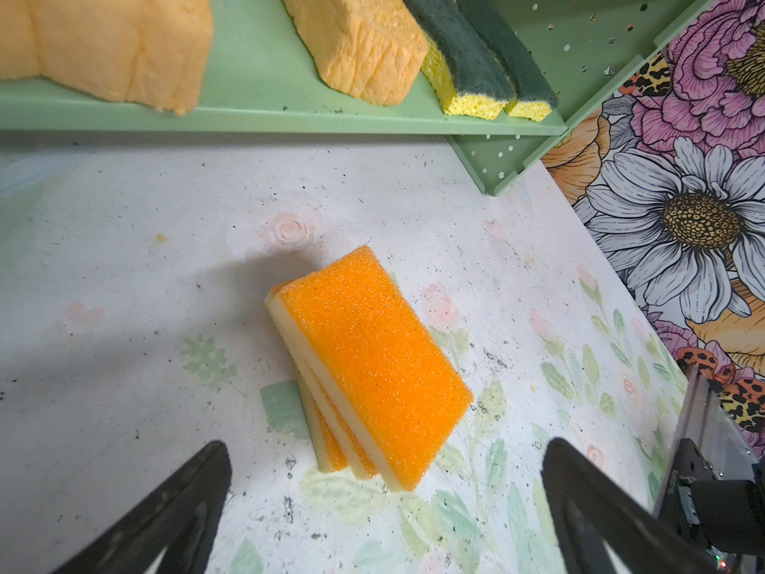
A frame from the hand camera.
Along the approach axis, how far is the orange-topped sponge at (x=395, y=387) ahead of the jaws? 7.2 cm
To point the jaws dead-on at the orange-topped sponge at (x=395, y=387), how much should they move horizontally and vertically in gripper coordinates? right by 0.5 cm, down by 4.3 cm
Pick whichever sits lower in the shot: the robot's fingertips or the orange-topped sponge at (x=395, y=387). the robot's fingertips
